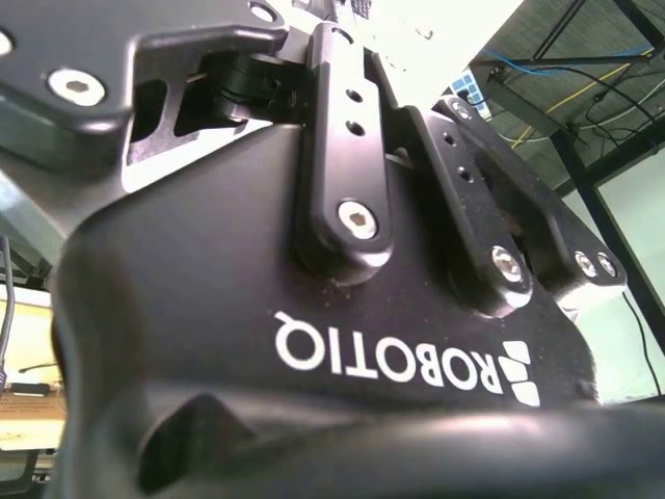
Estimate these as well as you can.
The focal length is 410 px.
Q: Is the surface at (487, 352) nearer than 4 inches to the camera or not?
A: yep
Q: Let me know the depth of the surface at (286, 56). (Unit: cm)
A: The depth is 12.2 centimeters.
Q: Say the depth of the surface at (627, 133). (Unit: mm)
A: Around 1250 millimeters.
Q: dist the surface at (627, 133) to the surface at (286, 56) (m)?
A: That's roughly 1.489 meters.
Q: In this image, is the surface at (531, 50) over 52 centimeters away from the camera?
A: yep
